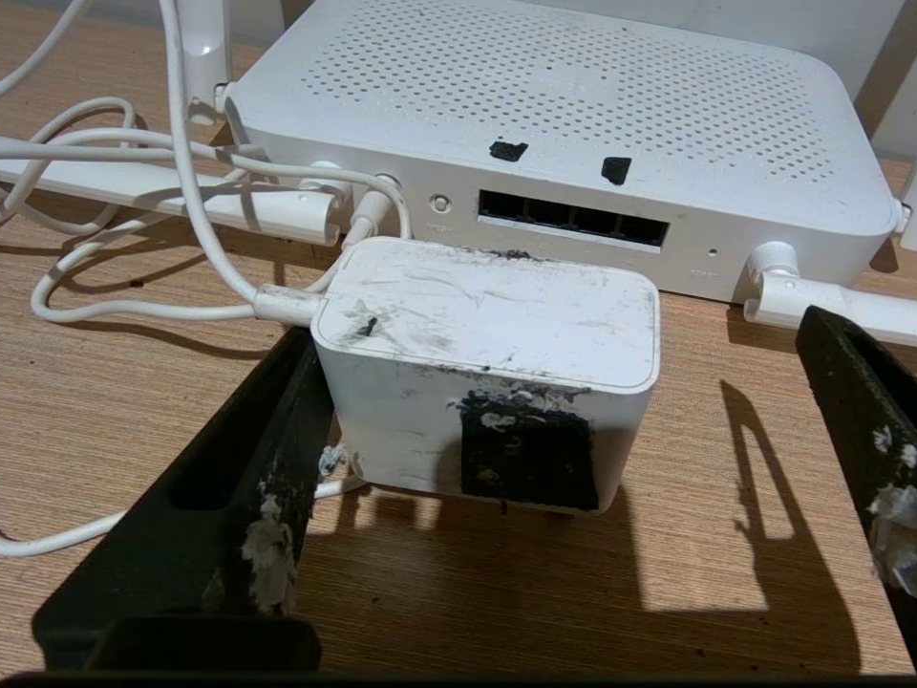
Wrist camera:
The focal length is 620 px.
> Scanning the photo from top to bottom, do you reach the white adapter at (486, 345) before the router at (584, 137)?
no
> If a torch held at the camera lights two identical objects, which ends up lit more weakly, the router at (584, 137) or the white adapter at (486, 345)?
the router
